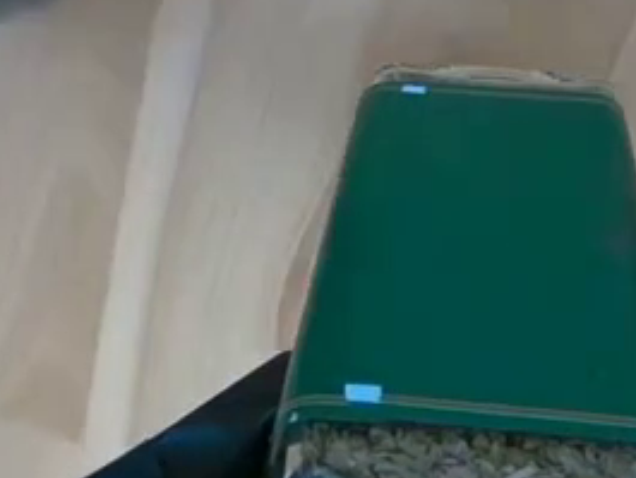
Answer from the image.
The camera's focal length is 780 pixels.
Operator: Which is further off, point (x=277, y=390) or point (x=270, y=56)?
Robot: point (x=270, y=56)
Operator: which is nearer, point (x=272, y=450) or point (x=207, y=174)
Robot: point (x=272, y=450)
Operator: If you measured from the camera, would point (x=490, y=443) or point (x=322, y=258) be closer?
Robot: point (x=490, y=443)
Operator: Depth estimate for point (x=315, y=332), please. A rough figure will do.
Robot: 8 cm
